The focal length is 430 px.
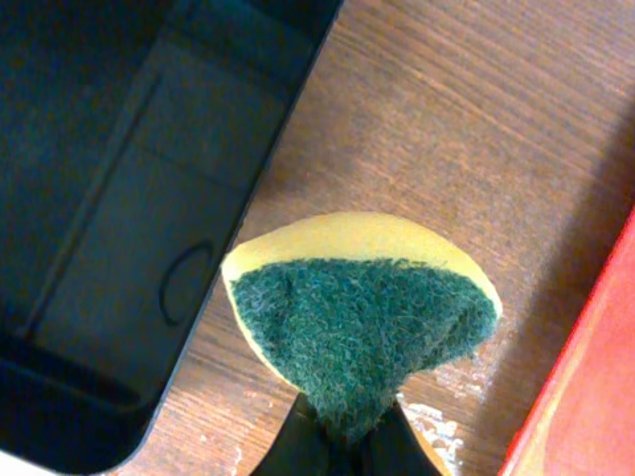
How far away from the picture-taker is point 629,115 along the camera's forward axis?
0.643 feet

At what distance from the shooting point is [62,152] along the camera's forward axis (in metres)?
0.200

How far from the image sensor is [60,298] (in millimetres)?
202

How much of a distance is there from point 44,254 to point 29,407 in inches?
2.56

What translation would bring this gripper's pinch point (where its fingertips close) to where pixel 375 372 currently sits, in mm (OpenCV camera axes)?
(3, -12, -25)

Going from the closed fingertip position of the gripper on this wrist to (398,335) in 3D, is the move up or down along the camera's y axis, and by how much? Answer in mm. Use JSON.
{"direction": "up", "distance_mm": 18}

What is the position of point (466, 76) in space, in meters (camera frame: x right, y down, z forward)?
(0.070, -0.076, 0.197)

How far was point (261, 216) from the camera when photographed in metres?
0.201

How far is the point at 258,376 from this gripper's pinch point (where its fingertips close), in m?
0.118

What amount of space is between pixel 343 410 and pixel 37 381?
0.610 ft

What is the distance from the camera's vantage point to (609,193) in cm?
19.7

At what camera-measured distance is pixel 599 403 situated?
0.199 meters

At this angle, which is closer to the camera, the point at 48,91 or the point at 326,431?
the point at 326,431

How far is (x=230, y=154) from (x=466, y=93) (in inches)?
4.46

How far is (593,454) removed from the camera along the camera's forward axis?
0.655ft

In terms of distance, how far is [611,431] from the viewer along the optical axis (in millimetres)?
199

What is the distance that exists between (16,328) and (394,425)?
199 millimetres

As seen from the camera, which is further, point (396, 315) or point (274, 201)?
point (274, 201)

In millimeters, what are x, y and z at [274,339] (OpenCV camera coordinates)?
(-7, 18, 75)

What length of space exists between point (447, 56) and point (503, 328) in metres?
0.132

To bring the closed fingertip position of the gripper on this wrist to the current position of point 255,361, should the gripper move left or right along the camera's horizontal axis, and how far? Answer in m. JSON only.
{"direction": "left", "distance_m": 0.035}

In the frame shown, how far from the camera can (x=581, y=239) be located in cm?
19.8

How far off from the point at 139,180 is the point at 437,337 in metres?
0.167

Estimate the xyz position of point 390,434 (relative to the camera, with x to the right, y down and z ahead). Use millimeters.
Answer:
(12, 31, 66)

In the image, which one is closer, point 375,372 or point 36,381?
point 375,372
